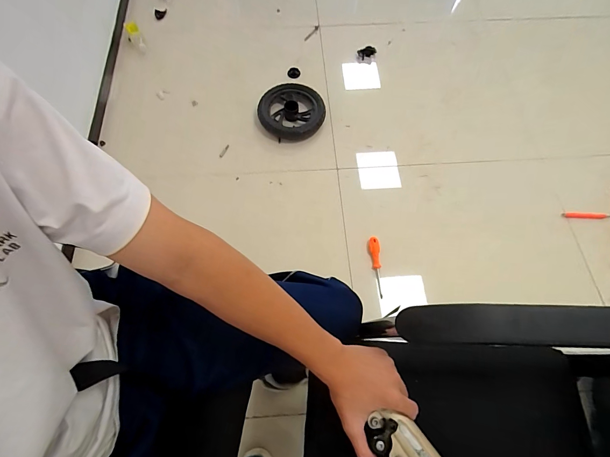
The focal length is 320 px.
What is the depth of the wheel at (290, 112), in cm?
128.4
